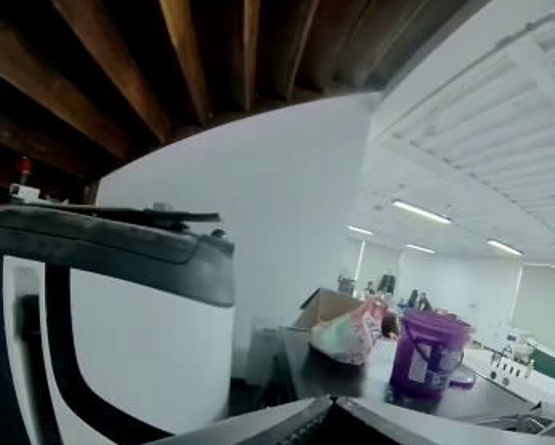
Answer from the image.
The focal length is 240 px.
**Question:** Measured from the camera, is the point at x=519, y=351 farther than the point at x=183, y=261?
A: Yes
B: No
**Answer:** A

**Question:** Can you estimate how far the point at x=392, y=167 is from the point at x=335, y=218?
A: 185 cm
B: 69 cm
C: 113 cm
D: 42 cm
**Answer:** A

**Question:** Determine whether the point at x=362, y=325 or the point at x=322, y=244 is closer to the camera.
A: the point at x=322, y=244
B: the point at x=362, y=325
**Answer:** B

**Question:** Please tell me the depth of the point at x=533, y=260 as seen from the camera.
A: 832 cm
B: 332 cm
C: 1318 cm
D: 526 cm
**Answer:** B

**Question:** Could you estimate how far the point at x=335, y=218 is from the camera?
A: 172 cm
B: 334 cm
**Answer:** A

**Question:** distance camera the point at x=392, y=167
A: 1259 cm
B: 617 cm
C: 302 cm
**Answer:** C

